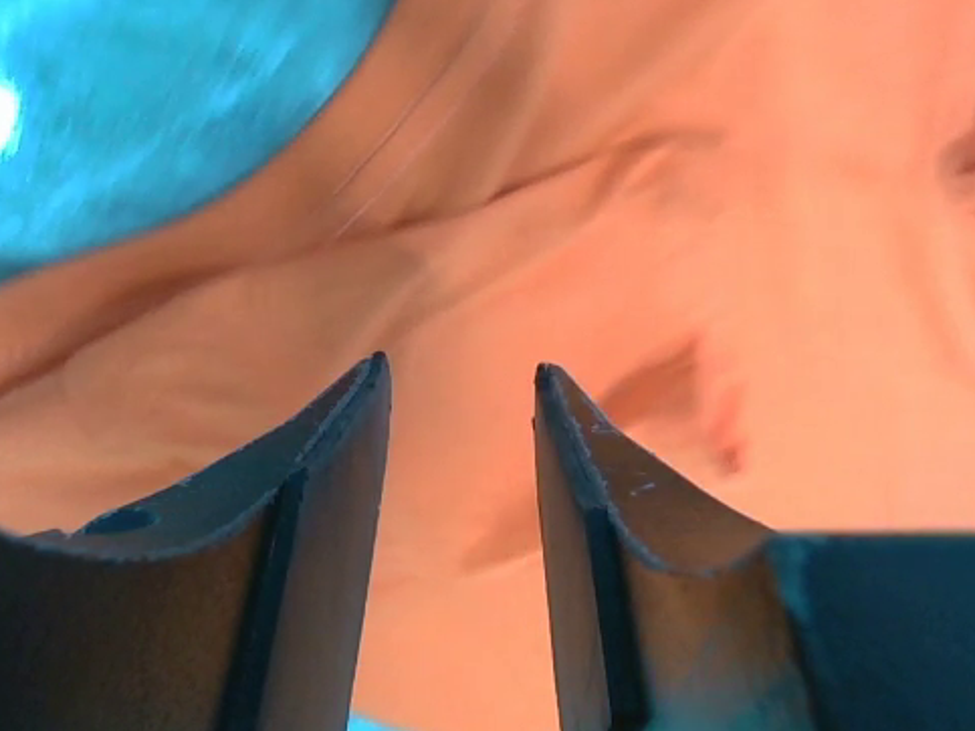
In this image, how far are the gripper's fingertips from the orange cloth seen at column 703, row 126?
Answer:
136 mm.
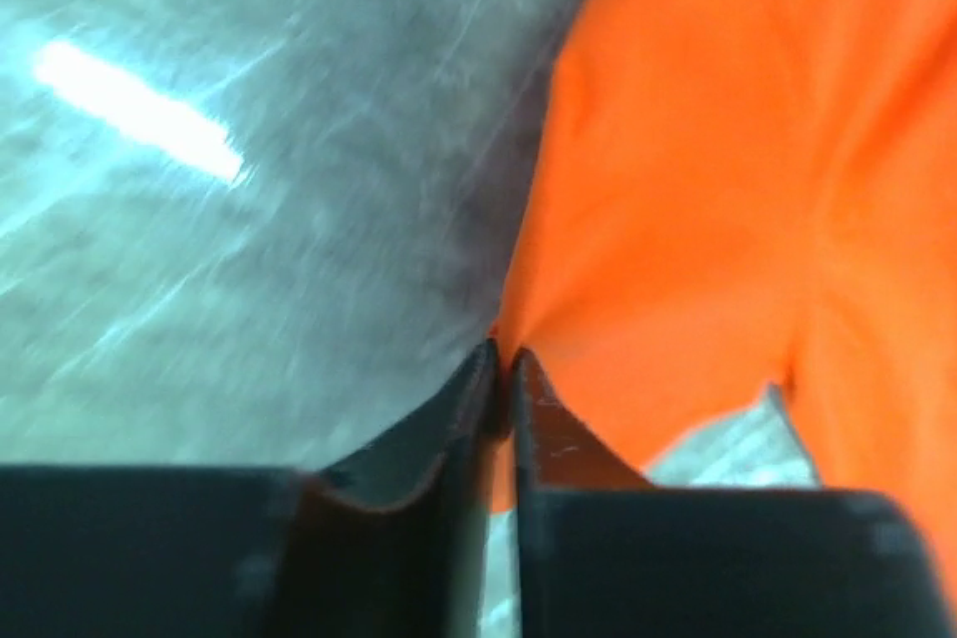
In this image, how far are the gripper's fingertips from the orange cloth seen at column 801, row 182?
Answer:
141 mm.
